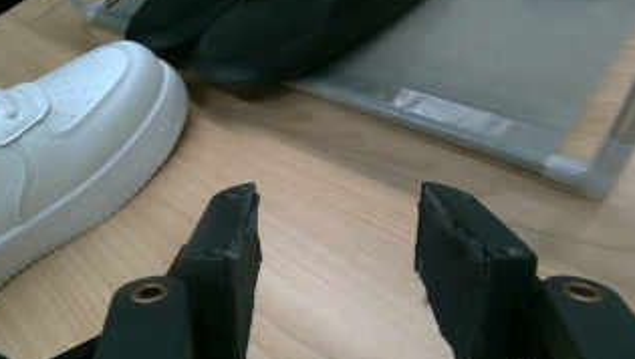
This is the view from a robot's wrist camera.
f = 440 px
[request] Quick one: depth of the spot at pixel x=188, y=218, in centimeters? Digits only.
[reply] 24.3
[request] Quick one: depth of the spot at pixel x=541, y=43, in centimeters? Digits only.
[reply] 26.5
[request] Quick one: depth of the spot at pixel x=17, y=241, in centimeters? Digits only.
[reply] 22.7
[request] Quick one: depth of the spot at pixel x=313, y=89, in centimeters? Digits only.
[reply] 28.0
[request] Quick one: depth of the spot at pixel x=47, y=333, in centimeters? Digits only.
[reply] 21.5
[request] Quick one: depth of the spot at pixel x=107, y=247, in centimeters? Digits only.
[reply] 24.3
